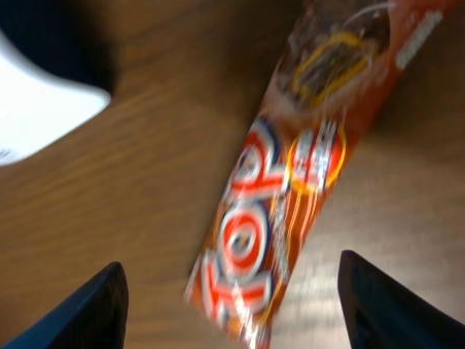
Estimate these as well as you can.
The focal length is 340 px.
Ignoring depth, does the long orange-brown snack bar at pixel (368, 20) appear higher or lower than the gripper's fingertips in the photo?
The long orange-brown snack bar at pixel (368, 20) is higher in the photo.
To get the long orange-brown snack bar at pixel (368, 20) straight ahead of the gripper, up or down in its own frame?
Move up.
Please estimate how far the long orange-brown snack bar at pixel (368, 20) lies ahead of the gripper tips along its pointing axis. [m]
0.049 meters.
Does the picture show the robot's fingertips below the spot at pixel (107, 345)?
No.
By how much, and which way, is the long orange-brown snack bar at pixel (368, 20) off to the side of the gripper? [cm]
Estimate: 4.8 centimeters to the right.
